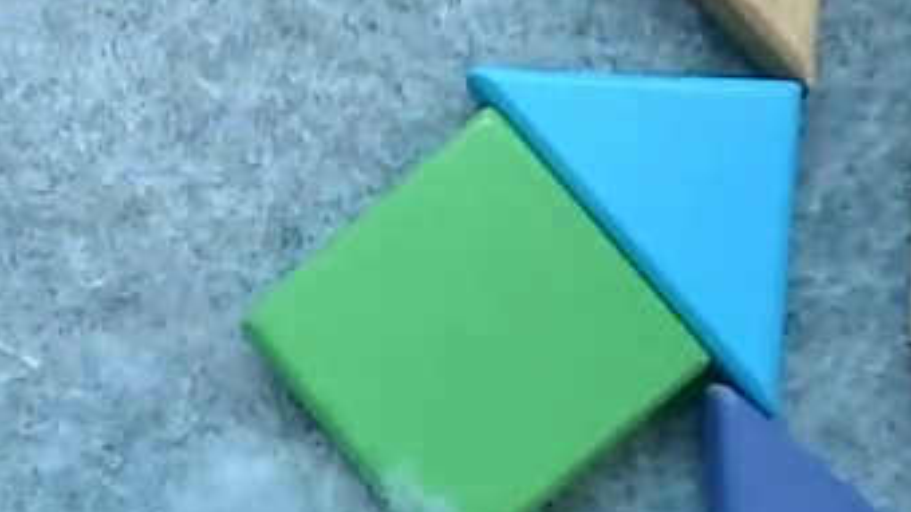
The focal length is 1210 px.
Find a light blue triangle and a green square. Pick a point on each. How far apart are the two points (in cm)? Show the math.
Light blue triangle: pixel (681, 164), depth ≈ 12.1 cm
Green square: pixel (472, 339), depth ≈ 12.1 cm
Offset across the image ≈ 2.7 cm
Depth offset = 12.1 - 12.1 = 0.0 cm
Straight-line distance = √(offset across the image² + depth offset²) = √(2.7² + 0.0²) = 2.7 cm
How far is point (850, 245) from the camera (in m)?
0.127
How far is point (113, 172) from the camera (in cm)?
13.5
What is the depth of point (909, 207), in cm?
12.7
